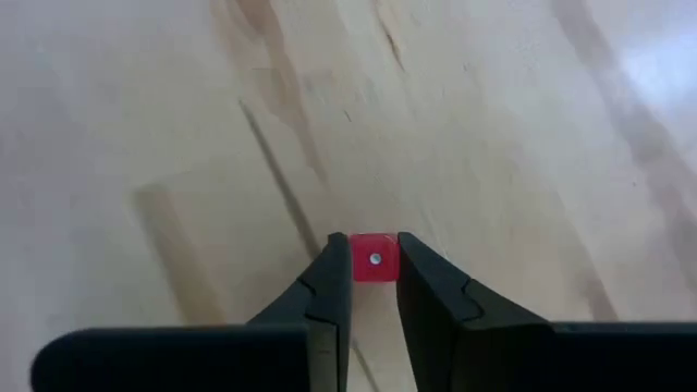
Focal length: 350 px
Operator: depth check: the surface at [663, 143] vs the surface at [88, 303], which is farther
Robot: The surface at [663, 143].
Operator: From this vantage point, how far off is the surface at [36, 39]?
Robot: 11.4 cm.
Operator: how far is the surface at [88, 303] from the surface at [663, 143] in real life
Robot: 20.4 cm.
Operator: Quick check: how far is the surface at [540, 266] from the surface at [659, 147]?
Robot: 6.4 cm.
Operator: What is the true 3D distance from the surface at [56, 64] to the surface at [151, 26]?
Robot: 3.2 cm.
